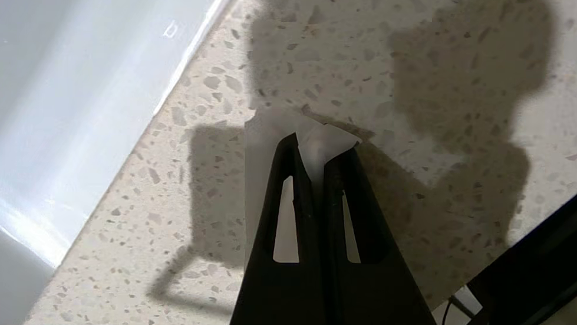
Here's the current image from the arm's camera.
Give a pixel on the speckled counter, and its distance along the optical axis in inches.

434,17, 4.8 in

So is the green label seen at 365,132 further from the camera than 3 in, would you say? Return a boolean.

green label not found

